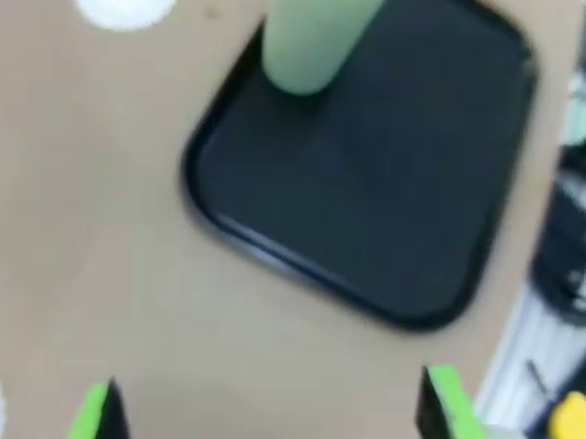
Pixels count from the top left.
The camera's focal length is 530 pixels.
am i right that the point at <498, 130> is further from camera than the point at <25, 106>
Yes.

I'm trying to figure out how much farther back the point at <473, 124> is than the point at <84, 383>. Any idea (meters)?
0.106m.

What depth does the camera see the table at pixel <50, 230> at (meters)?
0.391m.

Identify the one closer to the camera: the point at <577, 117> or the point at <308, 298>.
The point at <308, 298>.

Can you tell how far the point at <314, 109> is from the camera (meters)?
0.450m.

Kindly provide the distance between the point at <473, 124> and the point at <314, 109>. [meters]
0.151m.

